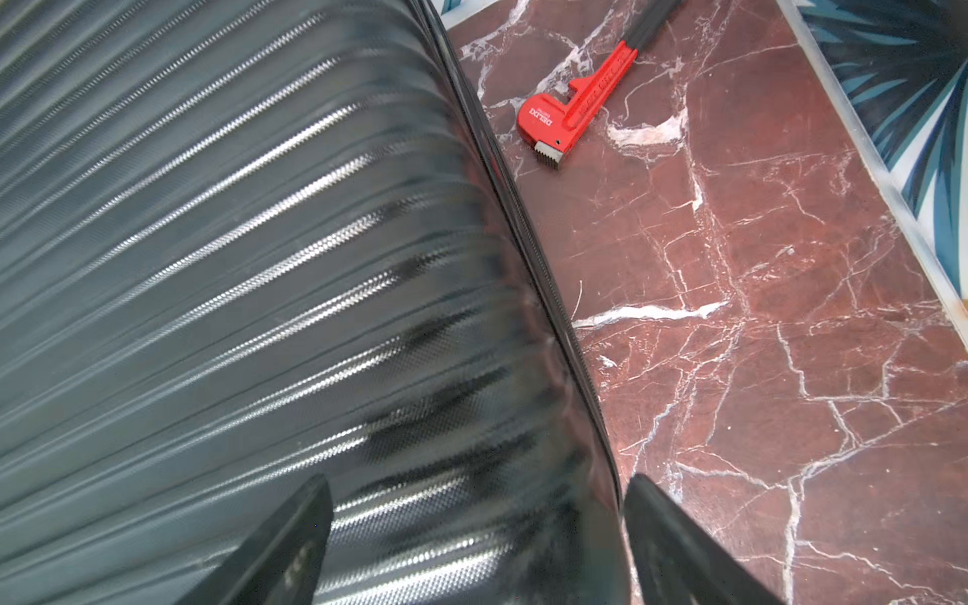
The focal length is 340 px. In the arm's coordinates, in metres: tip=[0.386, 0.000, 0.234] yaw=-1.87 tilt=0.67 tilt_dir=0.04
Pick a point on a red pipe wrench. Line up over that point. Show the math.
Red pipe wrench: pixel (571, 114)
Going straight down, the gripper lands at: (541, 401)
Offset right in the picture ≈ 0.036 m
Offset up in the picture ≈ 0.240 m
Picture right, in the arm's axes = (cos(yaw), sin(yaw)) = (cos(-1.87), sin(-1.87)) = (-0.295, -0.956)
Picture up, in the arm's axes = (-sin(yaw), cos(yaw)) = (0.956, -0.295)
Move = offset right * picture right + offset up * picture up = 0.036 * (-0.295, -0.956) + 0.240 * (0.956, -0.295) = (0.219, -0.105) m
Target = tip + move = (0.386, 0.000) + (0.219, -0.105) = (0.605, -0.105) m
Distance to move = sqrt(0.219^2 + (-0.105)^2) = 0.243 m
Lined up to begin with (within 0.02 m)? 0.243 >= 0.02, so no
